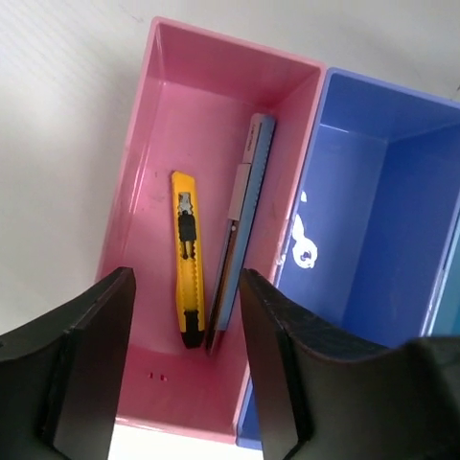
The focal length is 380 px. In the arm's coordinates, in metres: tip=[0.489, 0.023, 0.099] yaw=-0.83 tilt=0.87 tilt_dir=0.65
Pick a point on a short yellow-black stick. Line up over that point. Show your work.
Short yellow-black stick: at (189, 253)
Spot straight below the gripper: (177, 260)
Gap right in the picture ≈ 0.007 m
Gap up in the picture ≈ 0.005 m
Picture right, in the arm's axes = (cos(yaw), sin(yaw)) = (cos(-0.83), sin(-0.83)) = (0.675, -0.738)
Picture up, in the arm's axes = (-sin(yaw), cos(yaw)) = (0.738, 0.675)
Move = gap right × picture right + gap up × picture up = 0.007 × (0.675, -0.738) + 0.005 × (0.738, 0.675) = (0.008, -0.002) m
Goal = tip + move = (0.489, 0.023) + (0.008, -0.002) = (0.497, 0.021) m
Length of the move = √(0.008² + (-0.002)²) = 0.008 m
Lined up before the move (within 0.02 m)? 0.008 < 0.02, so yes
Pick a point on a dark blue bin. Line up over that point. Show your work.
Dark blue bin: at (389, 212)
Spot straight below the gripper: (177, 260)
Gap right in the picture ≈ 0.120 m
Gap up in the picture ≈ 0.027 m
Picture right, in the arm's axes = (cos(yaw), sin(yaw)) = (cos(-0.83), sin(-0.83)) = (0.675, -0.738)
Picture up, in the arm's axes = (-sin(yaw), cos(yaw)) = (0.738, 0.675)
Move = gap right × picture right + gap up × picture up = 0.120 × (0.675, -0.738) + 0.027 × (0.738, 0.675) = (0.101, -0.070) m
Goal = tip + move = (0.489, 0.023) + (0.101, -0.070) = (0.590, -0.047) m
Length of the move = √(0.101² + (-0.070)²) = 0.123 m
Lined up before the move (within 0.02 m)? 0.123 ≥ 0.02, so no
